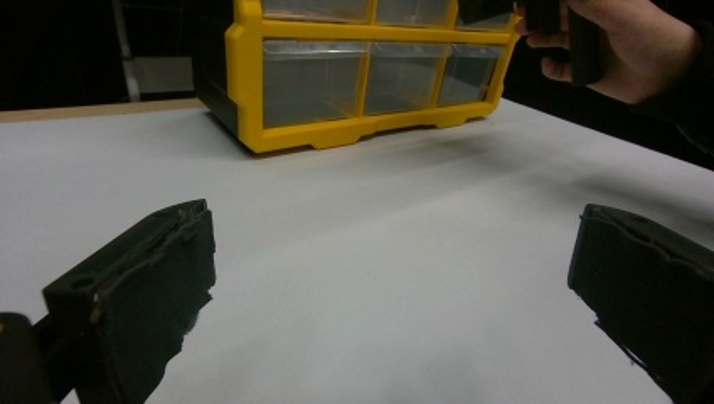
Operator: I'd like the distance from the camera to the cabinet near (248, 83). Give it in meters. Round it. Format: JSON
Robot: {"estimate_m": 0.30}
Operator: I'd like the distance from the camera to the surface at (411, 49). Give it in meters. Round it. Format: JSON
Robot: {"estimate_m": 0.40}
Operator: I'd like the distance from the camera to the surface at (147, 59). Give it in meters. Round it. Format: JSON
Robot: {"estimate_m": 1.51}
